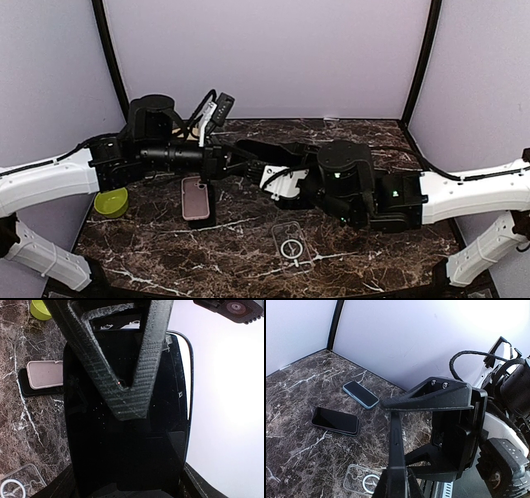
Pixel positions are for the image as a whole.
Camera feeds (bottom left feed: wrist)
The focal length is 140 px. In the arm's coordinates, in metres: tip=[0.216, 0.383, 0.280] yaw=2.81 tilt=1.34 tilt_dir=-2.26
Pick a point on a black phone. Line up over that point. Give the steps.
Black phone: pixel (123, 443)
Where the gripper would land: (128, 471)
Error right in the picture ≈ -0.028 m
Error up in the picture ≈ 0.010 m
Picture right, in the arm's axes = (cos(yaw), sin(yaw)) = (cos(2.81), sin(2.81)) = (-0.946, 0.326)
Picture up, in the arm's axes = (-sin(yaw), cos(yaw)) = (-0.326, -0.946)
Move = error right × picture right + error up × picture up = -0.028 × (-0.946, 0.326) + 0.010 × (-0.326, -0.946) = (0.023, -0.019) m
New position = tip + move = (0.216, 0.383) + (0.023, -0.019) = (0.239, 0.364) m
Distance to move = √(0.023² + (-0.019)²) = 0.030 m
Lined up to begin with (within 0.02 m)? 0.030 ≥ 0.02, so no
